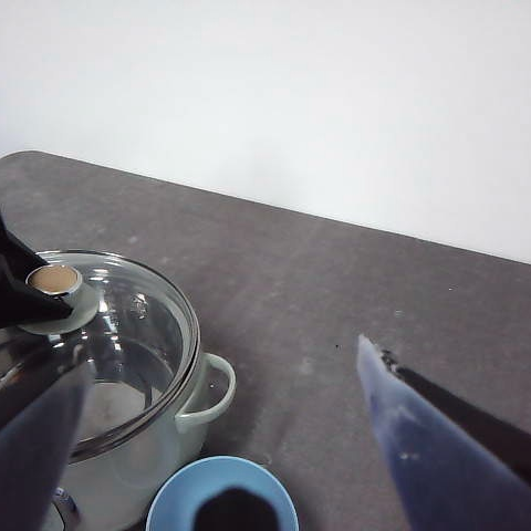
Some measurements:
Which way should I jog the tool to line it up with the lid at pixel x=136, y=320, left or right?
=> left
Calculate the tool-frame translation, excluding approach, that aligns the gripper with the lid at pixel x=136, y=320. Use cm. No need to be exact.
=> left: 9 centimeters, down: 17 centimeters
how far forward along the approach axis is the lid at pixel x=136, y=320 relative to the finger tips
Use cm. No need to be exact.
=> about 34 centimeters
